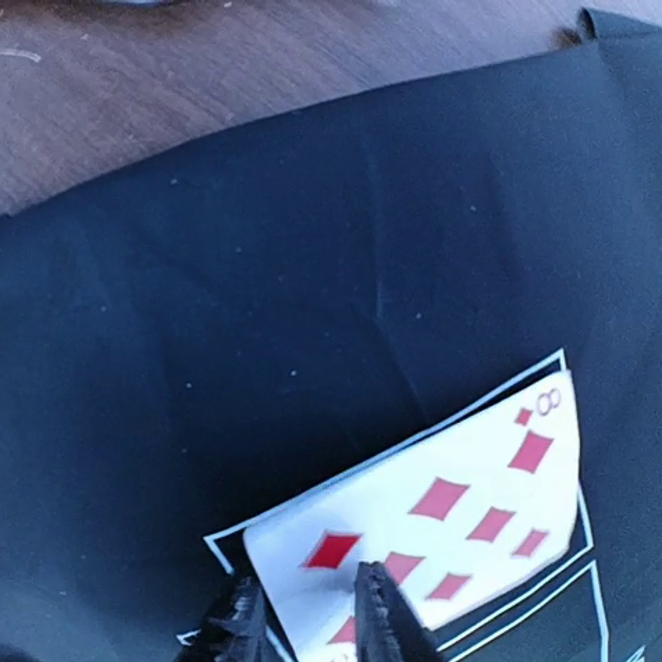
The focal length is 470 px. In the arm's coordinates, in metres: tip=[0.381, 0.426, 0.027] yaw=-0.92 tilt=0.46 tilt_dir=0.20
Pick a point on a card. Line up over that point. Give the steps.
Card: at (467, 511)
Spot straight below the gripper: (308, 580)
Offset right in the image ≈ 0.040 m
Offset up in the image ≈ 0.011 m
Image right, in the arm's axes = (cos(yaw), sin(yaw)) = (cos(-0.92), sin(-0.92)) = (0.606, -0.796)
Image up, in the arm's axes = (-sin(yaw), cos(yaw)) = (0.796, 0.606)
Move = offset right × image right + offset up × image up = 0.040 × (0.606, -0.796) + 0.011 × (0.796, 0.606) = (0.033, -0.025) m
Goal = tip + move = (0.381, 0.426) + (0.033, -0.025) = (0.414, 0.401) m
Length of the move = √(0.033² + (-0.025)²) = 0.041 m
Lined up before the move (within 0.02 m)? 0.041 ≥ 0.02, so no
